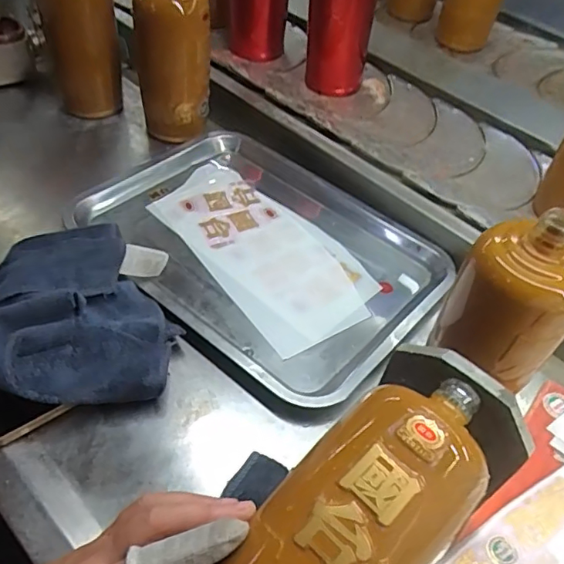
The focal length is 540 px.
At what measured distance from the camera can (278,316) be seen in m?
0.514

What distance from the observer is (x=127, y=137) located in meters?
0.694

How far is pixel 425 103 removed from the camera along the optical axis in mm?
763

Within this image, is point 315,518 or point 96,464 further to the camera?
point 96,464

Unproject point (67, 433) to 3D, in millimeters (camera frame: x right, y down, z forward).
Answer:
(-167, 118, 406)

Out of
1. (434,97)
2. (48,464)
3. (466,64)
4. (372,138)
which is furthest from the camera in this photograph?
(466,64)

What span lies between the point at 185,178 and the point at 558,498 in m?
0.496

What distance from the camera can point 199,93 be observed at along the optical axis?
0.664m

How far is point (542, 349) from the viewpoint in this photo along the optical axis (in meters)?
0.375

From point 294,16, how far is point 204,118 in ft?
0.973

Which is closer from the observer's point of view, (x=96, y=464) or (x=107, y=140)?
(x=96, y=464)

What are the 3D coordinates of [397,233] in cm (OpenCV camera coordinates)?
(12.8, -5.3, 60.4)

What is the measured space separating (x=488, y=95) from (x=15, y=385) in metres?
0.738

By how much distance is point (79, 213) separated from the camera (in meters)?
0.550

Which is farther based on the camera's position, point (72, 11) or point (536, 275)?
point (72, 11)

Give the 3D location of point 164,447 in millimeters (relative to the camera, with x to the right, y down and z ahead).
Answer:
(-91, 128, 403)

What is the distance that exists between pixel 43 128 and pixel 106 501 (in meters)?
0.499

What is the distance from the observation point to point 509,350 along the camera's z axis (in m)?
0.374

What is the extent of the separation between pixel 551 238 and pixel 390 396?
0.485ft

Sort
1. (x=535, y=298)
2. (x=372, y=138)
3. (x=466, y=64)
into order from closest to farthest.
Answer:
(x=535, y=298) → (x=372, y=138) → (x=466, y=64)

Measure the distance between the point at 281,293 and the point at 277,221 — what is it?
0.105m

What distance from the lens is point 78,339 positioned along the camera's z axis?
406 mm

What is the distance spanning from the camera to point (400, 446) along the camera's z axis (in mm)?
264
